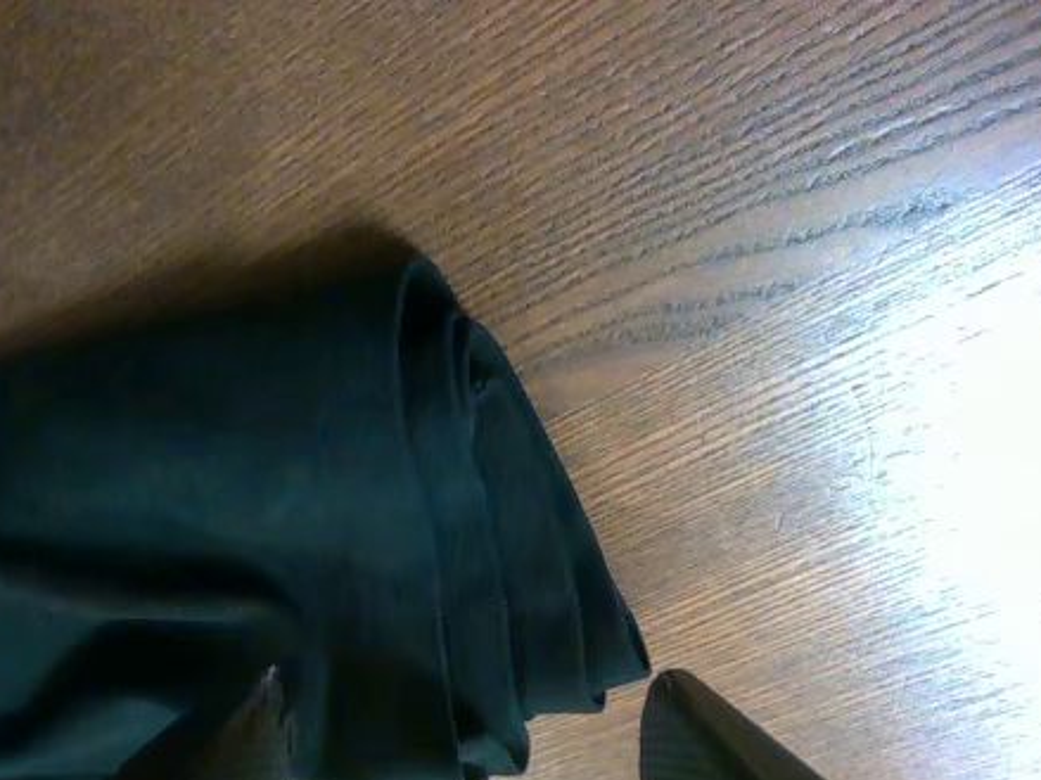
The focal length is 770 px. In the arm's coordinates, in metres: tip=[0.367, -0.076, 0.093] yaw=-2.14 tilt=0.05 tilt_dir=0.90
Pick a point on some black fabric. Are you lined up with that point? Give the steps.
Black fabric: pixel (162, 508)
Going straight down, the gripper lands at: (482, 426)
Error right in the picture ≈ -0.075 m
Error up in the picture ≈ -0.022 m
Picture right, in the arm's axes = (cos(yaw), sin(yaw)) = (cos(-2.14), sin(-2.14)) = (-0.539, -0.842)
Picture up, in the arm's axes = (-sin(yaw), cos(yaw)) = (0.842, -0.539)
Move = error right * picture right + error up * picture up = -0.075 * (-0.539, -0.842) + (-0.022) * (0.842, -0.539) = (0.022, 0.075) m
Goal = tip + move = (0.367, -0.076) + (0.022, 0.075) = (0.389, -0.001) m
Length of the move = sqrt(0.022^2 + 0.075^2) = 0.078 m
Lined up (within 0.02 m)? 0.078 >= 0.02, so no
